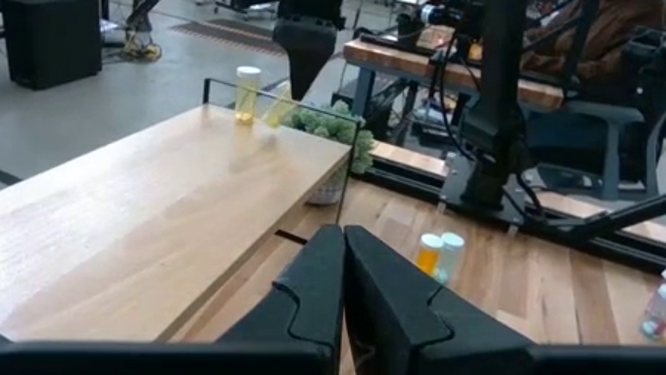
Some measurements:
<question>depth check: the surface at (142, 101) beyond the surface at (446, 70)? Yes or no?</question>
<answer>Yes</answer>
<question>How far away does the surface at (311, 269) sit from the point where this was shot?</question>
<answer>Somewhere near 8 cm.</answer>
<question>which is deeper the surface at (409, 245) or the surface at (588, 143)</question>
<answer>The surface at (588, 143) is further away.</answer>
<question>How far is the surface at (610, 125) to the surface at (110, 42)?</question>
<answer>Straight line: 372 cm.</answer>
